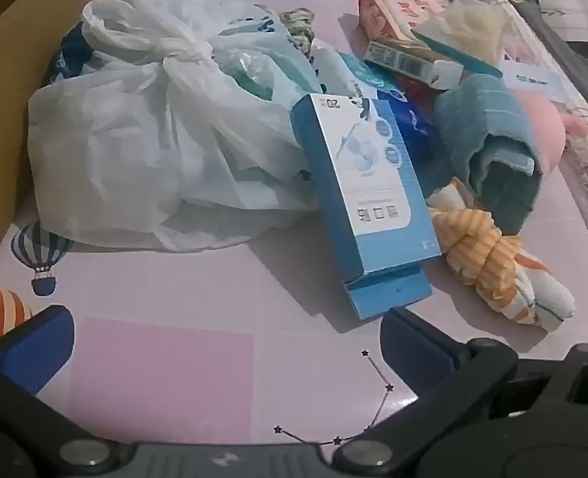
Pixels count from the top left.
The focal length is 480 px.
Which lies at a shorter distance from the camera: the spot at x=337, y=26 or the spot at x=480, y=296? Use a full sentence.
In the depth comparison of the spot at x=337, y=26 and the spot at x=480, y=296, the closer one is the spot at x=480, y=296.
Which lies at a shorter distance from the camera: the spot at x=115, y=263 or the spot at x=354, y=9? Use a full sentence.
In the depth comparison of the spot at x=115, y=263 and the spot at x=354, y=9, the closer one is the spot at x=115, y=263.
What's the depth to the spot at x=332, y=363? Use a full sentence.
The spot at x=332, y=363 has a depth from the camera of 258mm.
